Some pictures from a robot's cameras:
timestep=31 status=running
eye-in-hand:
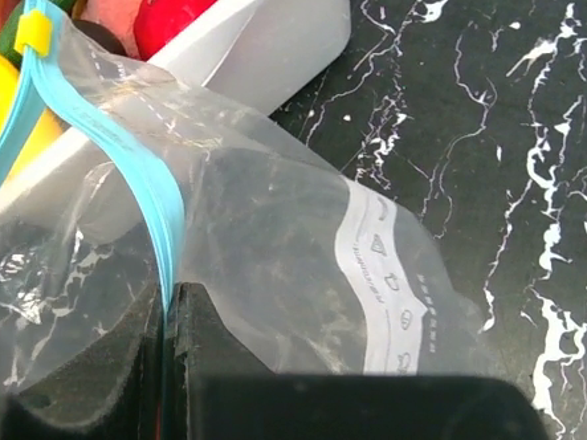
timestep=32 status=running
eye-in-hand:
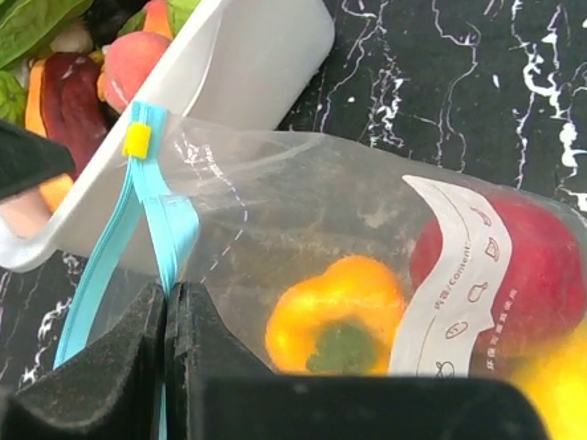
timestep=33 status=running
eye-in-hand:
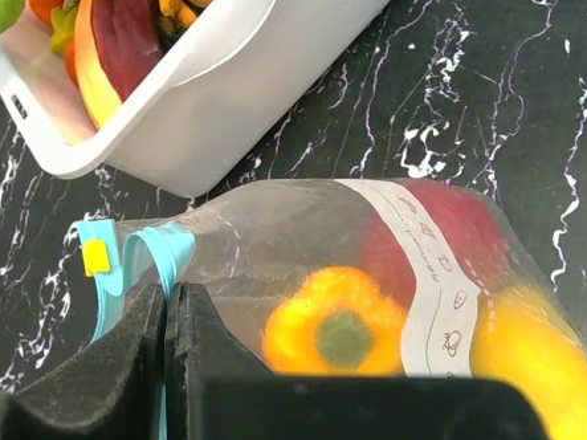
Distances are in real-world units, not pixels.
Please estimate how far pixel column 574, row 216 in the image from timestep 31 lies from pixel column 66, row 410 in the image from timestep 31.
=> 358 mm
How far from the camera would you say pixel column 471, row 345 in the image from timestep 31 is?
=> 354 mm
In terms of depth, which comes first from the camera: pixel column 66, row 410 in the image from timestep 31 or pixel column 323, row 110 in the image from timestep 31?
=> pixel column 66, row 410 in the image from timestep 31
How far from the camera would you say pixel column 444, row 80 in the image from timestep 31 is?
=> 417 mm
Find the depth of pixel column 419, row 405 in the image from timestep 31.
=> 35 mm
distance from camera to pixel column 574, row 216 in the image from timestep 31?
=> 369 mm
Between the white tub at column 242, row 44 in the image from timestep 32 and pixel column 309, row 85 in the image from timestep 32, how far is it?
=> 103 mm
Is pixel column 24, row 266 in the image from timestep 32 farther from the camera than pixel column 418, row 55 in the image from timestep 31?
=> no
